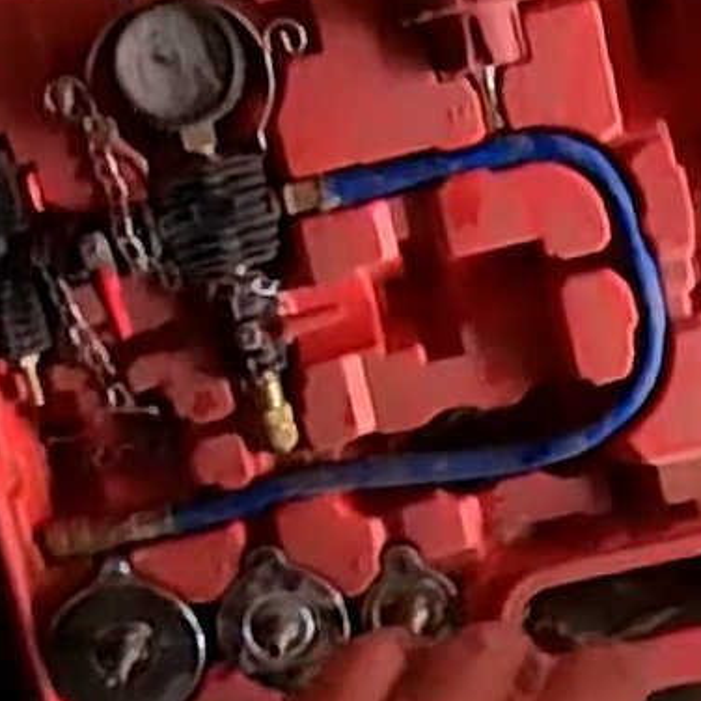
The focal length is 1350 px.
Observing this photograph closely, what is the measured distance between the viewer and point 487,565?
1.980 ft

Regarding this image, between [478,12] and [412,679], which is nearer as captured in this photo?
[412,679]

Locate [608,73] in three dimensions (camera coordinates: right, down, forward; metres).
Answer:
(0.110, -0.118, 0.569)

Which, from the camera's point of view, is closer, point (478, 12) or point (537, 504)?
point (478, 12)

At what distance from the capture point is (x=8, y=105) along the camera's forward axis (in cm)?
59.1

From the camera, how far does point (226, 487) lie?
0.608 meters

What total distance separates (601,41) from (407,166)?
98 millimetres

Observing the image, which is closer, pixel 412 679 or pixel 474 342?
pixel 412 679

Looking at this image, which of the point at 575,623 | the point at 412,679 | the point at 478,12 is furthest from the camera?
the point at 575,623

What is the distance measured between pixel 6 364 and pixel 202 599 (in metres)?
0.137

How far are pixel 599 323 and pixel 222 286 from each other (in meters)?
0.164

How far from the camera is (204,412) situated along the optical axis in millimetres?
607

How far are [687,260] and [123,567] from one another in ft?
0.930

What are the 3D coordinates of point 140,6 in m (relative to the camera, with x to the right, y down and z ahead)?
(-0.090, -0.149, 0.589)

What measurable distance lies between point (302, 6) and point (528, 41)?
9.8 centimetres

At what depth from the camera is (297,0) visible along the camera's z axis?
0.581m

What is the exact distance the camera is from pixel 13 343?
2.000ft

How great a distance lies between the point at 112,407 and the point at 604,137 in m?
0.249

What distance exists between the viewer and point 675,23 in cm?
58.0

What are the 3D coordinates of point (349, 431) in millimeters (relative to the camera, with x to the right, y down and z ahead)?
(0, 36, 606)

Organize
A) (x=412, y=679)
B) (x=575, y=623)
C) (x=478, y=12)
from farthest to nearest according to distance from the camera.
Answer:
(x=575, y=623)
(x=478, y=12)
(x=412, y=679)

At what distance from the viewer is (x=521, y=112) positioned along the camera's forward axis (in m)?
0.574

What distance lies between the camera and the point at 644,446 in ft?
1.914
